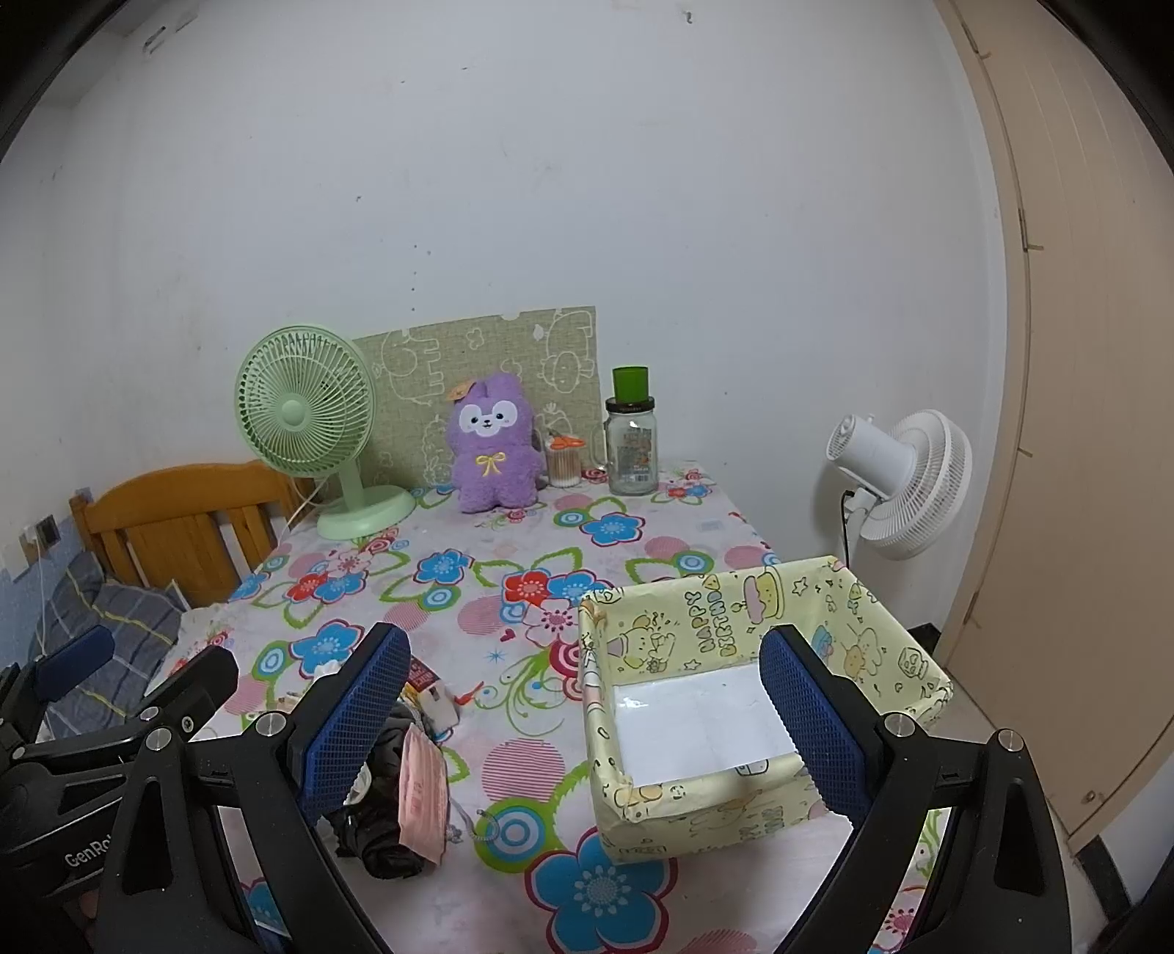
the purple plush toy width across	12.3 cm
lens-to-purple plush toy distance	64.6 cm
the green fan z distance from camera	48.1 cm
